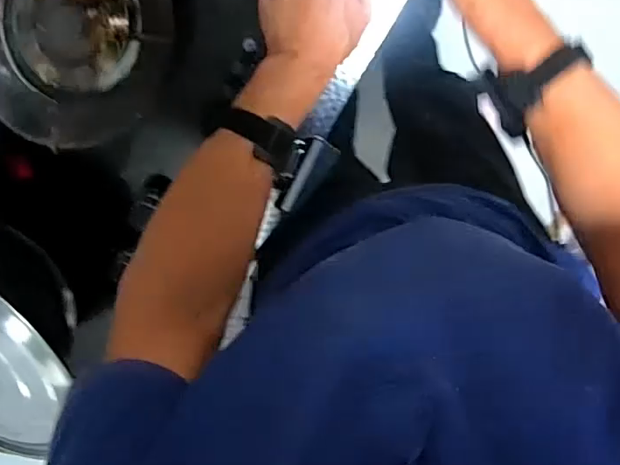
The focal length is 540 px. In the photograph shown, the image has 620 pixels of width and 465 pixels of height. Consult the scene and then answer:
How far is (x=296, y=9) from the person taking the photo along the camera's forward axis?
0.427m

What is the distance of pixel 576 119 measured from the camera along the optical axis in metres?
0.349

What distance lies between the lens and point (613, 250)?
1.142ft

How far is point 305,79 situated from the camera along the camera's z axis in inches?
16.90

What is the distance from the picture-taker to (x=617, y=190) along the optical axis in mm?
339

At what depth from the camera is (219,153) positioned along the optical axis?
15.79 inches

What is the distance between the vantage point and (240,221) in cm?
39.5
